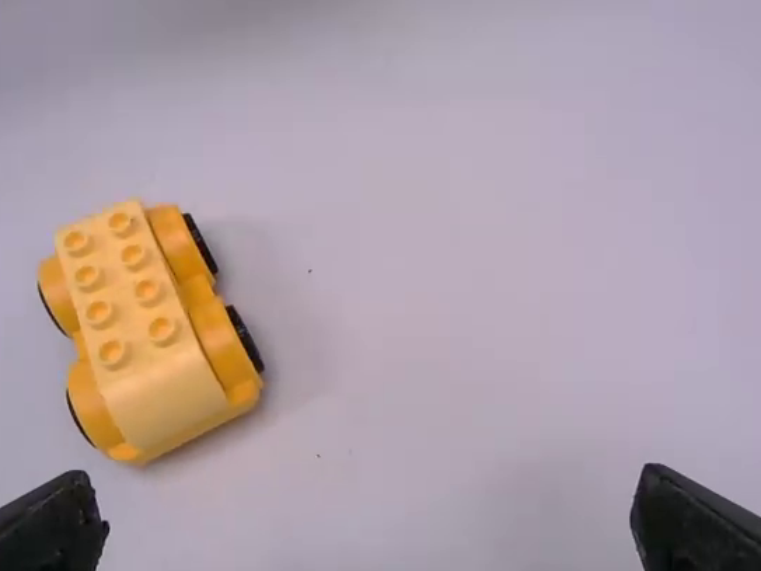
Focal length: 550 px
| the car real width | 5 cm |
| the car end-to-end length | 9 cm |
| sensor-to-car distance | 17 cm |
